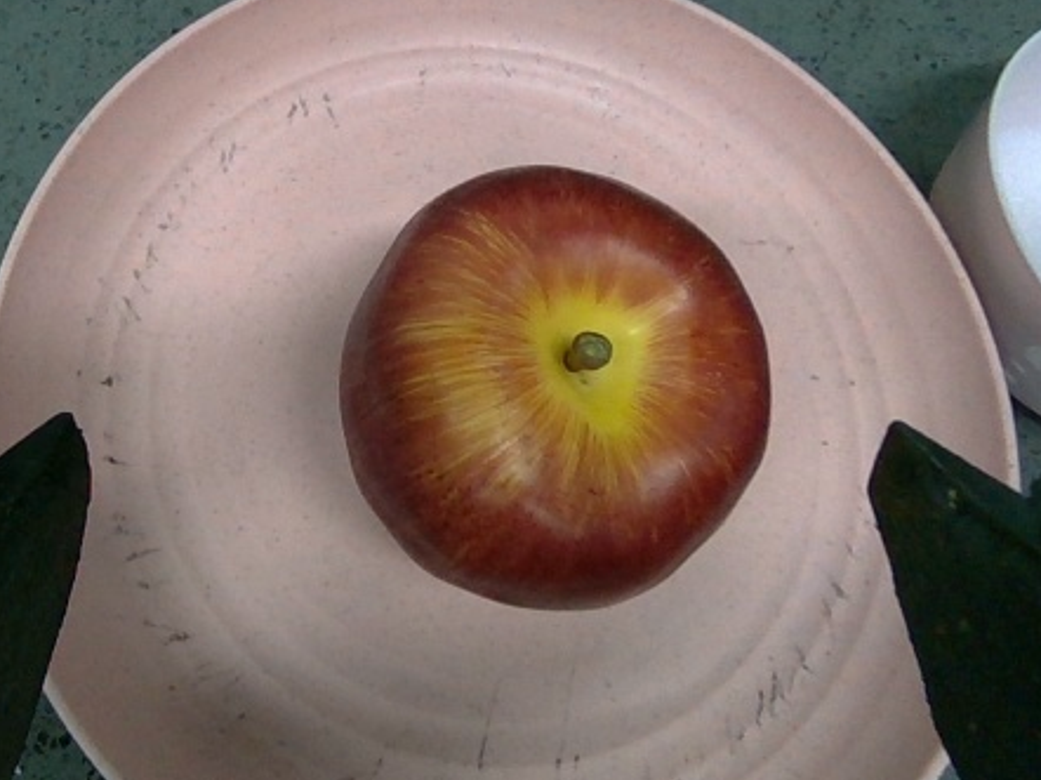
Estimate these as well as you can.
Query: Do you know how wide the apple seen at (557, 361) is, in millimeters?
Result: 70 mm
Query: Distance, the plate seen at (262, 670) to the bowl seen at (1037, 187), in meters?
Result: 0.243 m
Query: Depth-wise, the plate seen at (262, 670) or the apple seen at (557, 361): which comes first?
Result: the apple
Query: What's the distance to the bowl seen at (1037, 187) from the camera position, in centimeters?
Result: 26.0 cm
